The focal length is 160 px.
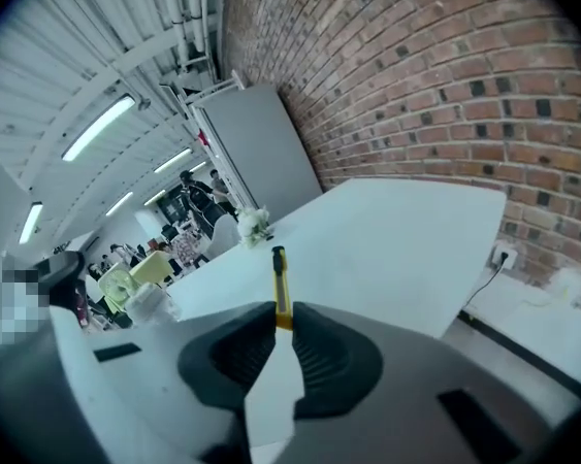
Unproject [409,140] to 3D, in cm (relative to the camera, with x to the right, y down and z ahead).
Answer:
(45.4, -34.1, 45.9)

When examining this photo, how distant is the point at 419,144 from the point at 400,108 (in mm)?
148

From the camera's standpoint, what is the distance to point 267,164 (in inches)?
37.63

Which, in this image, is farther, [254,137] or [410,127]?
[254,137]

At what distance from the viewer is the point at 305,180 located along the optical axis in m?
1.082

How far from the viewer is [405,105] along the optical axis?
384 mm

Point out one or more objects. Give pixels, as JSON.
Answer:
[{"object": "slim yellow utility knife", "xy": [280, 276]}]

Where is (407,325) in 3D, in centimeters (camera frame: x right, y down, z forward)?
(14.0, 11.3, 14.9)

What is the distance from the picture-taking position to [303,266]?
33.6 centimetres

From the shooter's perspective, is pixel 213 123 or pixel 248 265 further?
pixel 213 123

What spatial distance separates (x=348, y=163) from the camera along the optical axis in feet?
2.750

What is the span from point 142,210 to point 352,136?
5476 mm

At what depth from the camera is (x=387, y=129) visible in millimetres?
507

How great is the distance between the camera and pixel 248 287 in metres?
0.362

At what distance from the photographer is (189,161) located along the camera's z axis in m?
3.613

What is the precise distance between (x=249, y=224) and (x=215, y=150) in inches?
25.74

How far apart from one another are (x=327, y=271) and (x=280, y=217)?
2.719 ft
